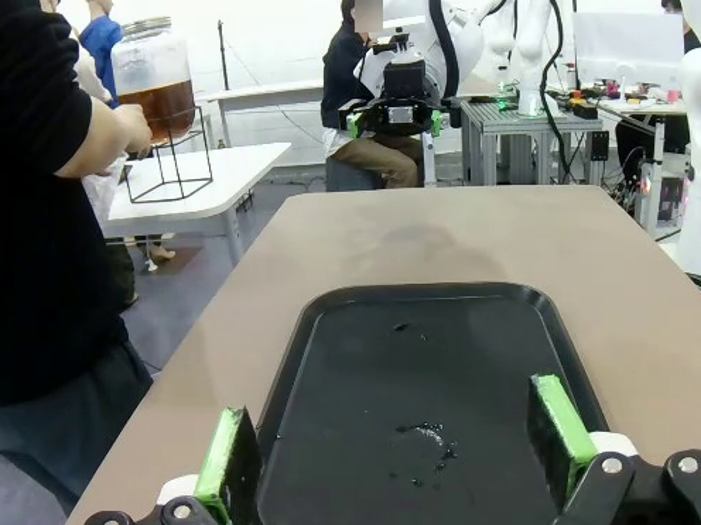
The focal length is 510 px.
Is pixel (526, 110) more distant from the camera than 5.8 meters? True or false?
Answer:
False
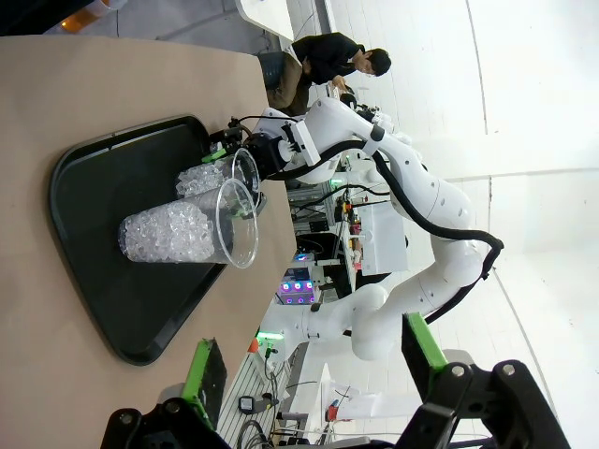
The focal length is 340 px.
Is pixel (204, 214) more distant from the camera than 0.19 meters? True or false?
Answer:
True
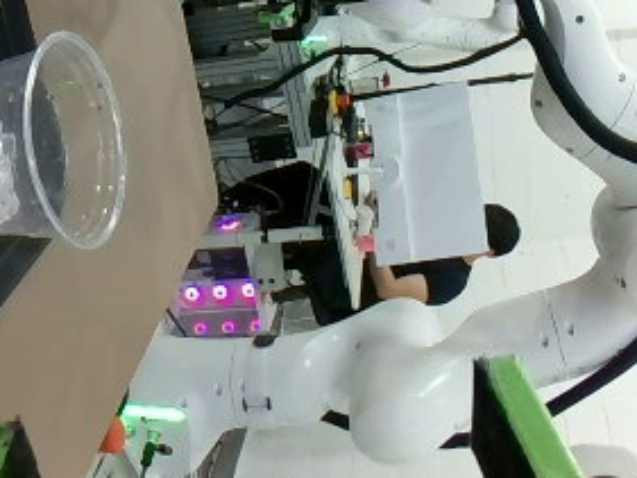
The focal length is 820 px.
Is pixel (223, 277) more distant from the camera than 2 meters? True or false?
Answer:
True
